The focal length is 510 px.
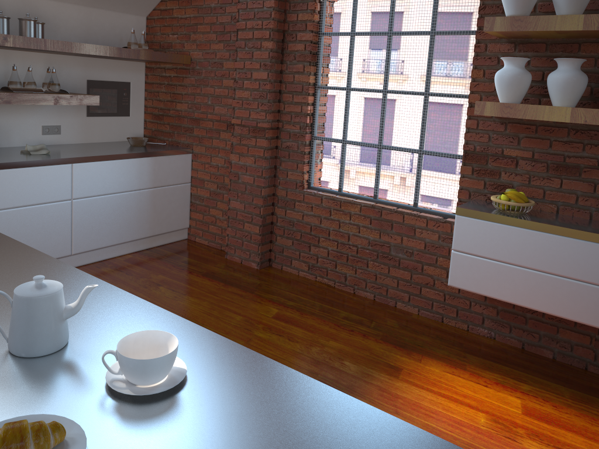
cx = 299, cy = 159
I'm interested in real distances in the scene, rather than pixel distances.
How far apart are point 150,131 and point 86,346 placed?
417cm

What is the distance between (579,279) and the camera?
2.62 metres

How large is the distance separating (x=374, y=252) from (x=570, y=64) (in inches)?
70.2

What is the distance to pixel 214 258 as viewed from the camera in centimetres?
438

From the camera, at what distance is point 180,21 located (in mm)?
4728

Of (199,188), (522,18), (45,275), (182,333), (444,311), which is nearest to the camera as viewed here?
(182,333)

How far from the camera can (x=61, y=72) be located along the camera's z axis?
14.4ft

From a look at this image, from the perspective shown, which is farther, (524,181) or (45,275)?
(524,181)

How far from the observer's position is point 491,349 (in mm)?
3102

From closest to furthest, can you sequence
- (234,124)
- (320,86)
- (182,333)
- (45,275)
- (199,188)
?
(182,333) < (45,275) < (320,86) < (234,124) < (199,188)

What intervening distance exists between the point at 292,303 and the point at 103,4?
308 centimetres

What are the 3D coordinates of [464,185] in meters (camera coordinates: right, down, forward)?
(1.05, 0.16, 3.27)

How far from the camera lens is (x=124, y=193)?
423cm

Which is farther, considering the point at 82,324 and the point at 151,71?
the point at 151,71

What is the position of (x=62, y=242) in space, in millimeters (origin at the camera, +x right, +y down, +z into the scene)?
(-1769, 618, 3849)

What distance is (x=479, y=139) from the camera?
10.5 feet

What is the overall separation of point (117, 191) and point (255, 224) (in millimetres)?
1146

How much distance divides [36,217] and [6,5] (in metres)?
1.68

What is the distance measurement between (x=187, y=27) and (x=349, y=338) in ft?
10.1

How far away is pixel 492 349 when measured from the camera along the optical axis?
10.2ft

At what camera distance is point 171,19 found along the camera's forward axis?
189 inches

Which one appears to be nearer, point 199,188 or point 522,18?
point 522,18

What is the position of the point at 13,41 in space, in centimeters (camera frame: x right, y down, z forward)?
(-191, -79, 343)
